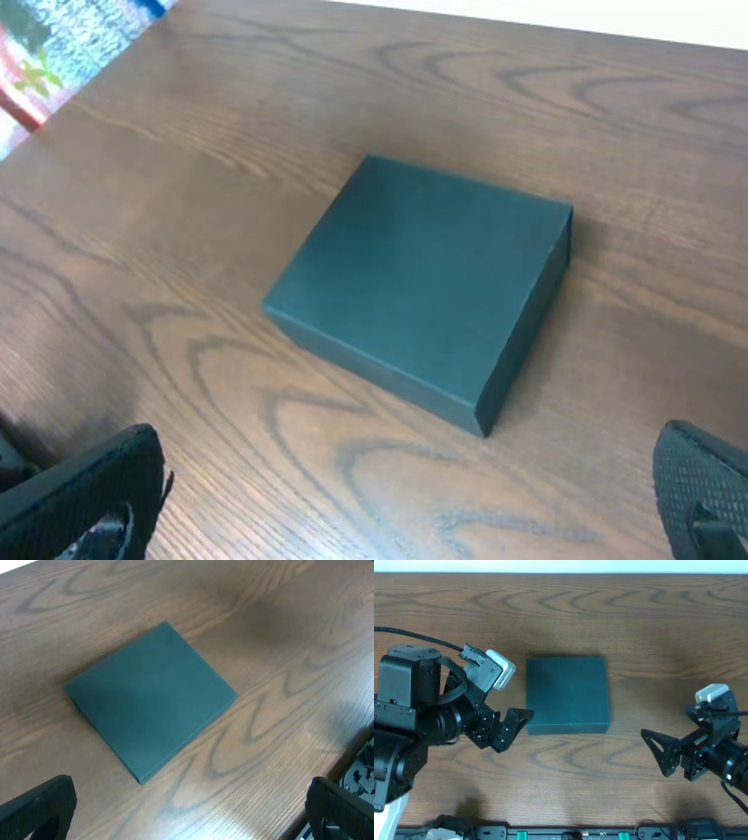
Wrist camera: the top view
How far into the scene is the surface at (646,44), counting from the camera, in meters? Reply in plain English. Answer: The surface at (646,44) sits 0.570 meters from the camera.
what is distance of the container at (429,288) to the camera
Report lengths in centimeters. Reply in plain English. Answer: The container at (429,288) has a depth from the camera of 39.1 centimeters.
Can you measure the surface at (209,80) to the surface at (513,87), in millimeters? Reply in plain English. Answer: The segment joining the surface at (209,80) and the surface at (513,87) has a length of 476 millimeters.
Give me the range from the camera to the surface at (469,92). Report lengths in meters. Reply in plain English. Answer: From where the picture was taken, the surface at (469,92) is about 0.613 meters away.
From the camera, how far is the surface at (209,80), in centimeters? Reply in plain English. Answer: Along the camera's viewing axis, the surface at (209,80) is 79.9 centimeters out.
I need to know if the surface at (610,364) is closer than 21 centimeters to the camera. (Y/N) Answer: N
